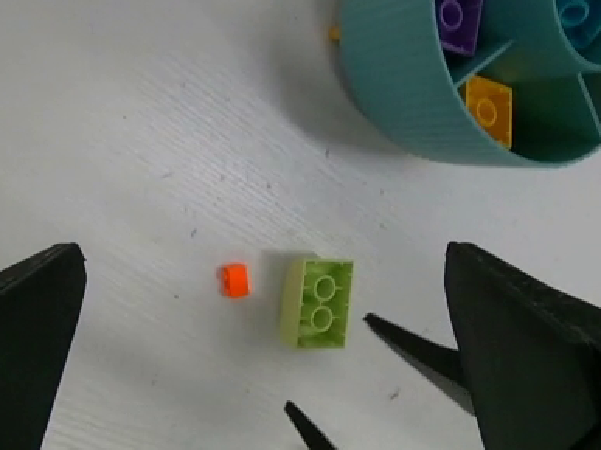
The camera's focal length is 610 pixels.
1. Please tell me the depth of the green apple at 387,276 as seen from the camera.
I don't see the green apple anywhere in the frame.
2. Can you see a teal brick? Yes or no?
yes
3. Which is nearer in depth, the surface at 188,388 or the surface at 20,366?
the surface at 20,366
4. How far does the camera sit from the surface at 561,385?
about 9.0 cm
